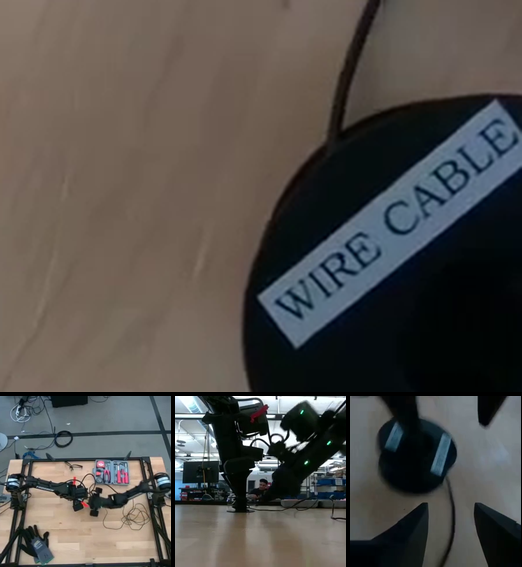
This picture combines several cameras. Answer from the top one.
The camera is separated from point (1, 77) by 14.1 cm.
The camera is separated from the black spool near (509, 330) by 10.4 cm.
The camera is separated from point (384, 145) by 10.4 cm.
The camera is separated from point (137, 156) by 14.1 cm.
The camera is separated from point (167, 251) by 14.2 cm.
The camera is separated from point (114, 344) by 14.5 cm.
